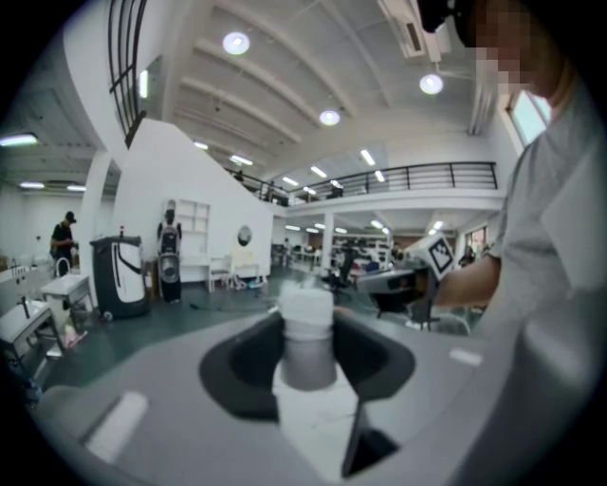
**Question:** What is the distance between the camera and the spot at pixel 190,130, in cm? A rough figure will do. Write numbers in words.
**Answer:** four hundred fifty-two centimetres

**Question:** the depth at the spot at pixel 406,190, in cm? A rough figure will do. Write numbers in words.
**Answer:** three hundred eighteen centimetres

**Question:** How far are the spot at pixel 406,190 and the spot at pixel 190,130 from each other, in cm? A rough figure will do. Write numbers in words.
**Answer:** nine hundred centimetres

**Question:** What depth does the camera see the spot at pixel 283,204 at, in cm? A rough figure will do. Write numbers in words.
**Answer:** six hundred eighty-three centimetres

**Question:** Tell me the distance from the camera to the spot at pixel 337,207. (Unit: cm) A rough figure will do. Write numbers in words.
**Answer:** four hundred fifty-eight centimetres

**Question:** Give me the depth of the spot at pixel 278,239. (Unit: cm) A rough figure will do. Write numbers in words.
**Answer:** seven hundred seventy-two centimetres

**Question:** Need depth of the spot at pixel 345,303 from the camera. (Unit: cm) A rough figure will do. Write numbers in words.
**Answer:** two hundred seventy-six centimetres

